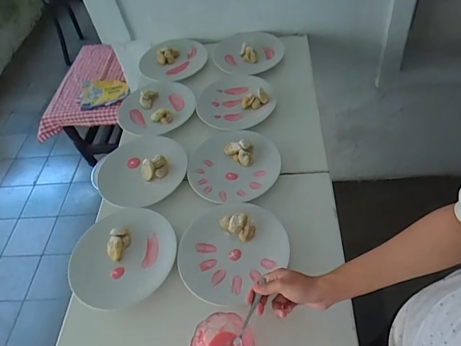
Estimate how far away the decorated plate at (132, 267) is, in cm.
69.0
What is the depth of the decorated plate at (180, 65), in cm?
107.6
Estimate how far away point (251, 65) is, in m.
1.053
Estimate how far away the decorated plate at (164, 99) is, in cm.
94.6
